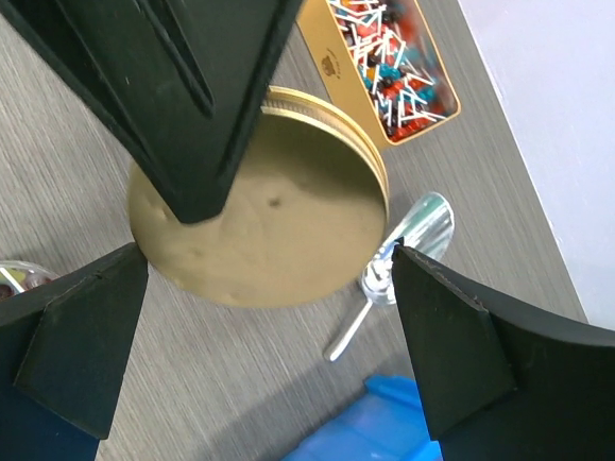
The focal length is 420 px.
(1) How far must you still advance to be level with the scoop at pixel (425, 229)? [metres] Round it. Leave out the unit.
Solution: 0.14
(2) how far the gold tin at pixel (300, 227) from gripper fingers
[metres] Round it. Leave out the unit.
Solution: 0.03
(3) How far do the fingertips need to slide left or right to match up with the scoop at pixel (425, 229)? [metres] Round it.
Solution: right by 0.14
